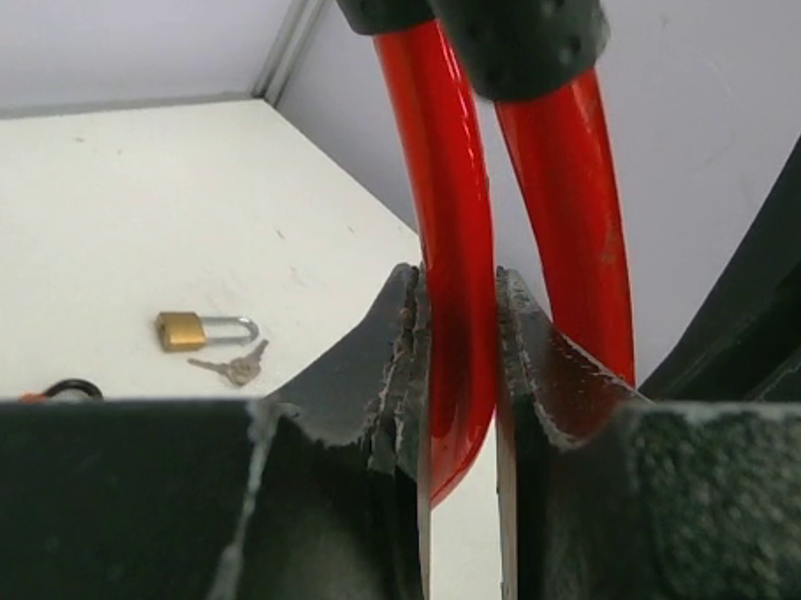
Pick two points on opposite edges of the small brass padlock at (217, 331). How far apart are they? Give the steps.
Actual size ≈ 7.5 cm
Opposite edges: (157, 331), (257, 331)
Size in the image = 257 − 157 = 100 px
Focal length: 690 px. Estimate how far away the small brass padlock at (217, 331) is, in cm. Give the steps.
Depth = focal length × actual size / size in the image = 690 × 7.5 / 100 = 51.8 cm
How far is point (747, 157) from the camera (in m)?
0.641
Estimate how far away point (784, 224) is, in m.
0.160
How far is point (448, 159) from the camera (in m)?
0.106
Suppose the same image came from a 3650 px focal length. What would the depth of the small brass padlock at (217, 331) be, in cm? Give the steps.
Depth = focal length × actual size / size in the image = 3650 × 7.5 / 100 = 273.8 cm
